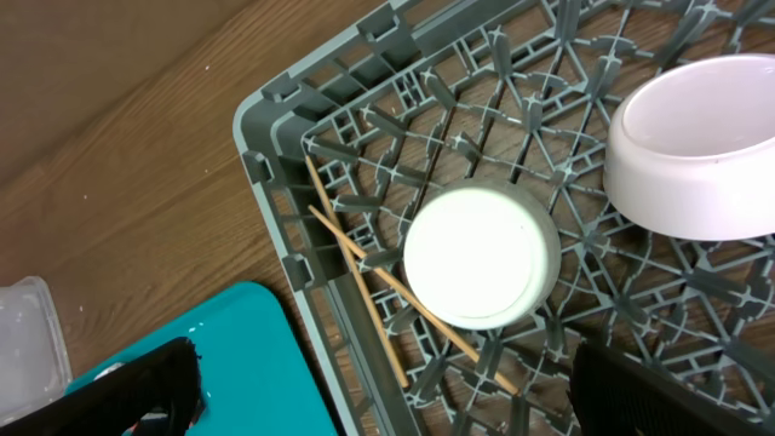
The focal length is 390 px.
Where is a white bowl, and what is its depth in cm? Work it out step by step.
Position in the image: (690, 153)
Endpoints: (689, 64), (689, 239)
Size in pixels = 239 - 64 = 175 px
True size ≈ 10.1 cm
Depth = focal length * true size / size in pixels = 390 * 10.1 / 175 = 22.5 cm
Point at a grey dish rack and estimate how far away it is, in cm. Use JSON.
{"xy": [464, 89], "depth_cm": 35.8}
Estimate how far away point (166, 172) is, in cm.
50.2
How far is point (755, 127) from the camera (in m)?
0.19
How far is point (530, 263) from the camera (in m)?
0.25
